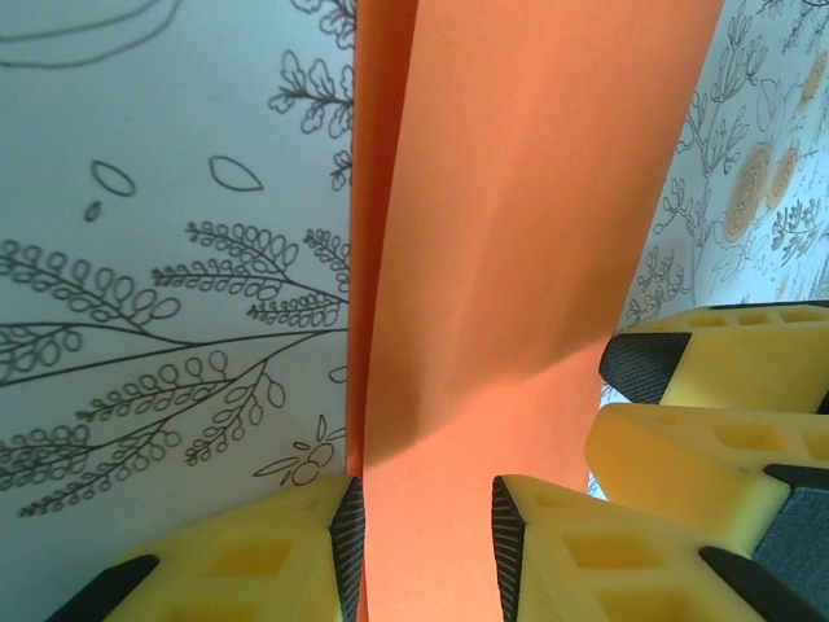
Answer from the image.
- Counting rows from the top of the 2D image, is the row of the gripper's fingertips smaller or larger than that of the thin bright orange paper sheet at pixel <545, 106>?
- larger
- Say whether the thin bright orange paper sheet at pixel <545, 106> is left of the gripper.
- no
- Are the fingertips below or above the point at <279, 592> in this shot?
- above
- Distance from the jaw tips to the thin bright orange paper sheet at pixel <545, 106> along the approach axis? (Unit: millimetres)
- 31 mm
